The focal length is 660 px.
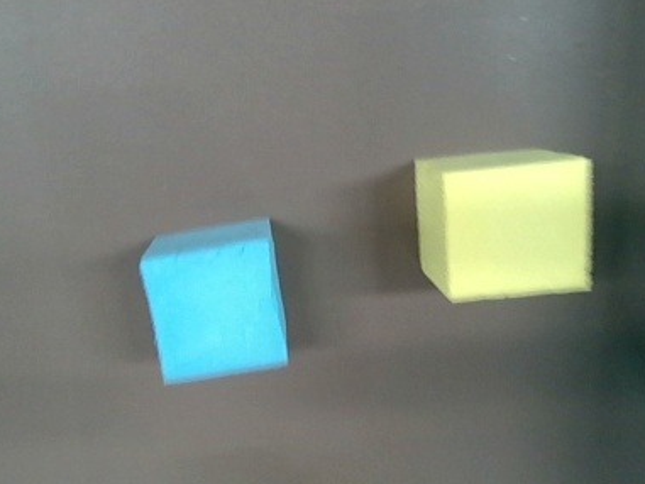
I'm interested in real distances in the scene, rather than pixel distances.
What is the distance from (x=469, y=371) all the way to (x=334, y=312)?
0.280 feet

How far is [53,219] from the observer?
13.31 inches

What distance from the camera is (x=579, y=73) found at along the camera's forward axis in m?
0.35

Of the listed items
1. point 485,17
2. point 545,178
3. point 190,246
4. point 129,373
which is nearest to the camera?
point 545,178

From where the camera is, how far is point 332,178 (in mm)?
346

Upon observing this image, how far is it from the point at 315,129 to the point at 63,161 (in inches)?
5.19

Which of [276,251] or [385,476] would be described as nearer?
[276,251]

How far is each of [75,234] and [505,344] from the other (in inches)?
9.62

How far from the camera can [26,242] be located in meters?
0.34

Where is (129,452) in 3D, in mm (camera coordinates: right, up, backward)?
(-113, -124, -371)

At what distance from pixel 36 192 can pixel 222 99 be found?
0.11m

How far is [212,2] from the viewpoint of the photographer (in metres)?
0.32

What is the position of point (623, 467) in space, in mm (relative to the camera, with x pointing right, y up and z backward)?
(178, -135, -399)

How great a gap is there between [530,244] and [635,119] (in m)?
0.11

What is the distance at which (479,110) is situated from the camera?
34.5 cm

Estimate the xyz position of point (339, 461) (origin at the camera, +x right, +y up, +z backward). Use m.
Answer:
(0.010, -0.129, -0.383)

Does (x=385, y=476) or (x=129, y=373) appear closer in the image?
(x=129, y=373)

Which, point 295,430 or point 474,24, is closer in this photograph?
point 474,24

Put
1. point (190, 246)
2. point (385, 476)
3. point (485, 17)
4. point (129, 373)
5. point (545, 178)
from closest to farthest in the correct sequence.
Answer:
point (545, 178)
point (190, 246)
point (485, 17)
point (129, 373)
point (385, 476)

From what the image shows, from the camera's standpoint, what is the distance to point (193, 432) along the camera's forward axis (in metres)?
0.37

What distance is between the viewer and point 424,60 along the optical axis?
33.7cm

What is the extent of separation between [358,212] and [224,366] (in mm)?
108

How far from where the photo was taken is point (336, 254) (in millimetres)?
356
